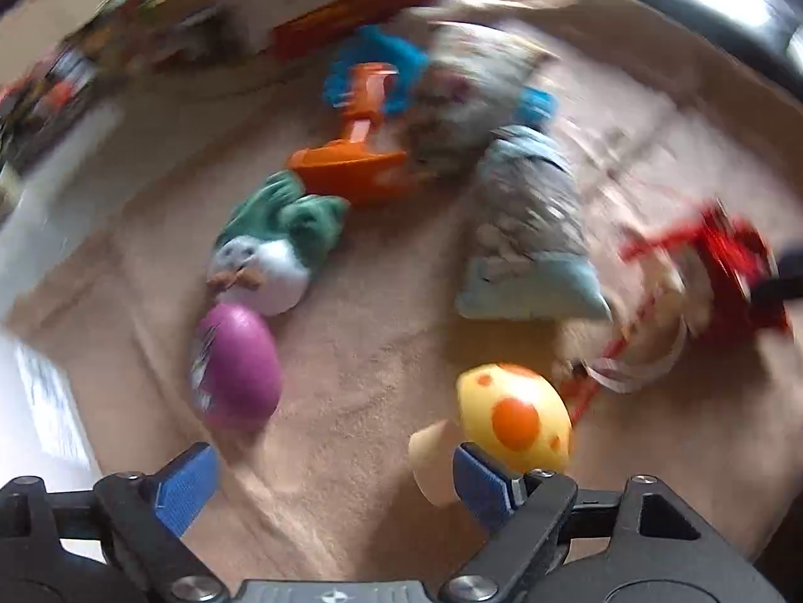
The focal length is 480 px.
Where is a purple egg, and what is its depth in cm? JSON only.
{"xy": [236, 375], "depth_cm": 22.0}
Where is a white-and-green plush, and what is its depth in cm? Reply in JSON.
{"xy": [271, 245], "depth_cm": 24.4}
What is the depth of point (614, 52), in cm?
32.5
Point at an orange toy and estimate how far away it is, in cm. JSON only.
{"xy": [354, 150], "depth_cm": 28.5}
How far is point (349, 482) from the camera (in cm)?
23.5
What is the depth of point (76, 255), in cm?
35.4
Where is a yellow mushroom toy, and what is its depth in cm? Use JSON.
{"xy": [512, 416], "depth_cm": 17.0}
